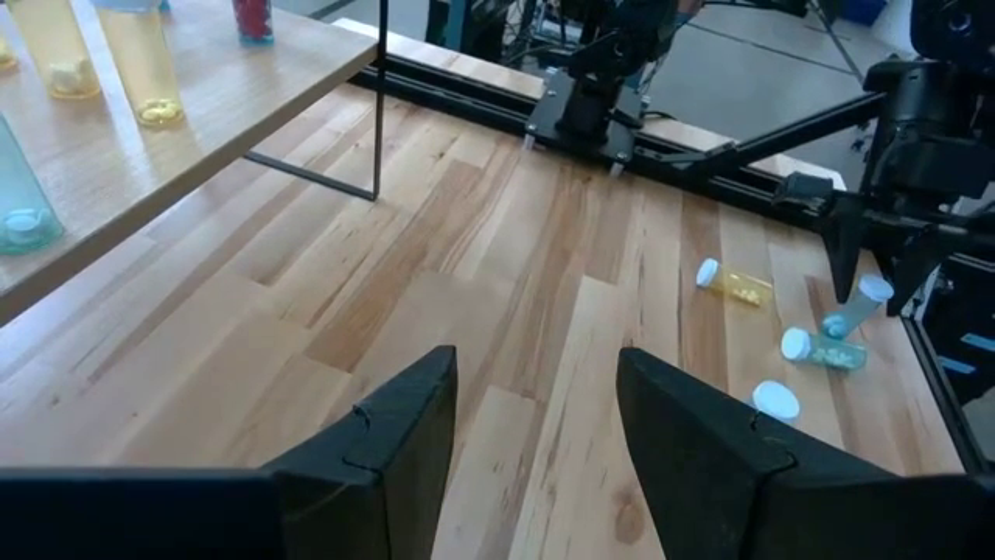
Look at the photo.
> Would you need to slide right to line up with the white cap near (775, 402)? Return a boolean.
true
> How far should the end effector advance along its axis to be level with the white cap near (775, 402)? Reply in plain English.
Moving straight along its axis, the tool tip reaches the level of the white cap near (775, 402) after 17.0 centimeters.
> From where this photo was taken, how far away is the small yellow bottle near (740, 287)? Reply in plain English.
The distance from the camera to the small yellow bottle near (740, 287) is 46.5 centimeters.
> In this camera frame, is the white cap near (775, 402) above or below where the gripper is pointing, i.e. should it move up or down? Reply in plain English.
The gripper, to aim squarely at the white cap near (775, 402), must move in the image down.
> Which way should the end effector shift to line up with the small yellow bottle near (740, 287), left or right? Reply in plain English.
The small yellow bottle near (740, 287) is positioned to the gripper's right.
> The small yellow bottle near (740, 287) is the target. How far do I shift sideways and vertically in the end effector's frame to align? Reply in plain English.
To line the gripper up with the small yellow bottle near (740, 287) in its own frame, it should move 21.1 centimeters to the right and 10.6 centimeters down.
